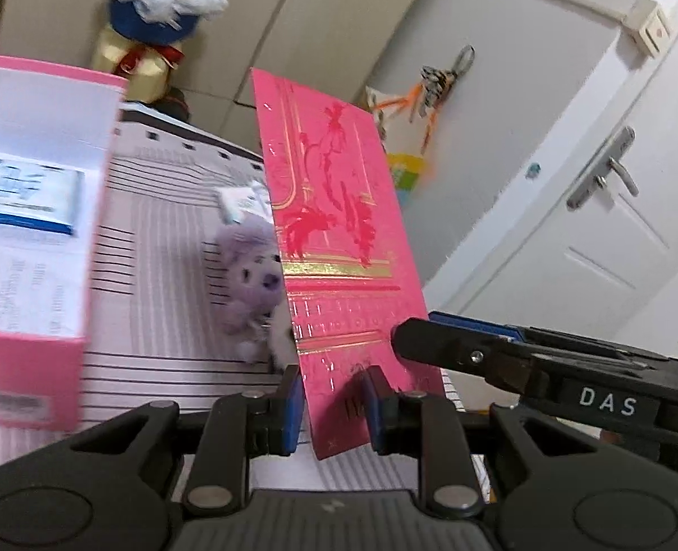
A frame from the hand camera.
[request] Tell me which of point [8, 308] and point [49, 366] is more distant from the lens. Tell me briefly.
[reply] Point [8, 308] is further.
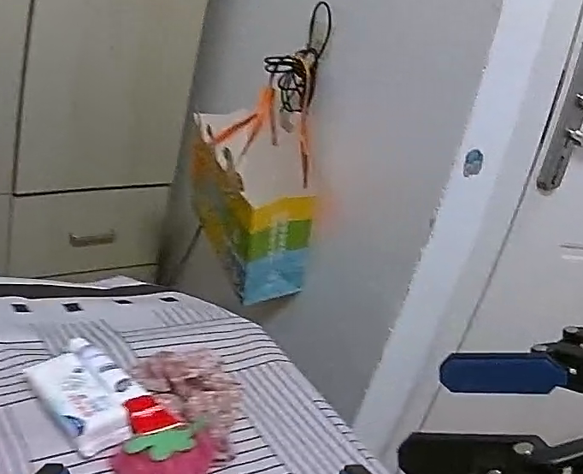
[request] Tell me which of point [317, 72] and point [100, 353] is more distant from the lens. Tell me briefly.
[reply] Point [317, 72] is further.
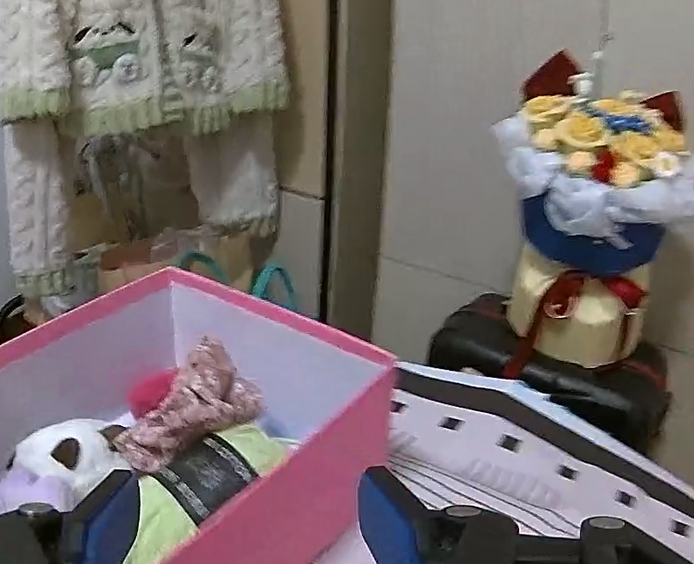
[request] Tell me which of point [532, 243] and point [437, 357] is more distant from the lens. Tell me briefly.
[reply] Point [437, 357] is further.
